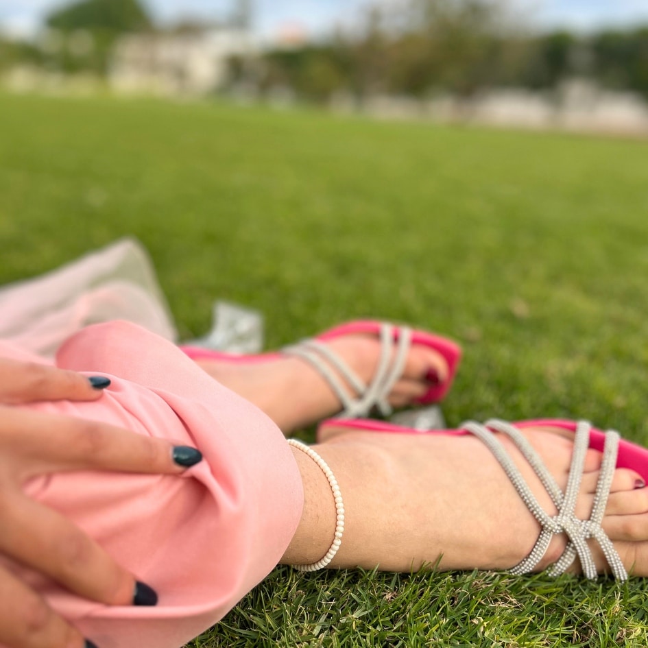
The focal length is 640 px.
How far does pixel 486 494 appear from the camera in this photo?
3.28ft

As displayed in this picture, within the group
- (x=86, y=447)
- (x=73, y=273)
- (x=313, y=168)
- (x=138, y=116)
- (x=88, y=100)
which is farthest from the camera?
(x=88, y=100)

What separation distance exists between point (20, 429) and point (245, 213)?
3.22m

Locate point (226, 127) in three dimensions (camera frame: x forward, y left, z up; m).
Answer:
(10.24, 1.56, 3.16)

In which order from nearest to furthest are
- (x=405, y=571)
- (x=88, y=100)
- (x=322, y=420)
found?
1. (x=405, y=571)
2. (x=322, y=420)
3. (x=88, y=100)

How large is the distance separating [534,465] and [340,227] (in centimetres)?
265

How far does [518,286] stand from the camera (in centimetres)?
261

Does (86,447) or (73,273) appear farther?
(73,273)

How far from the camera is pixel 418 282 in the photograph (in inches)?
103

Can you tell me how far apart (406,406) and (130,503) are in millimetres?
969

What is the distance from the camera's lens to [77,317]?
4.81 feet

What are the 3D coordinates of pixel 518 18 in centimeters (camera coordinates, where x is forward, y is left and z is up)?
(3038, -923, 1455)

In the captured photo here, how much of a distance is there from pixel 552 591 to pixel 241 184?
4.24 metres

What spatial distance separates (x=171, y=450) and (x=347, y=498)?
0.29 metres

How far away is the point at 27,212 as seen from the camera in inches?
134

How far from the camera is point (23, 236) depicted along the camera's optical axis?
2908 millimetres

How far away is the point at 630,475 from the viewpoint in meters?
1.05

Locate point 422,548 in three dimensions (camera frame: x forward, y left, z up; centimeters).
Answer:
(95, -15, -33)

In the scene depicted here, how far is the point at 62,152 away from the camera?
19.2ft

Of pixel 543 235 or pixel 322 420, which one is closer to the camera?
pixel 322 420

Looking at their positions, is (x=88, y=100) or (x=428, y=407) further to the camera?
(x=88, y=100)

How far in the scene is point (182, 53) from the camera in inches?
2034

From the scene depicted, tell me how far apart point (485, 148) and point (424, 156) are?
2.52m
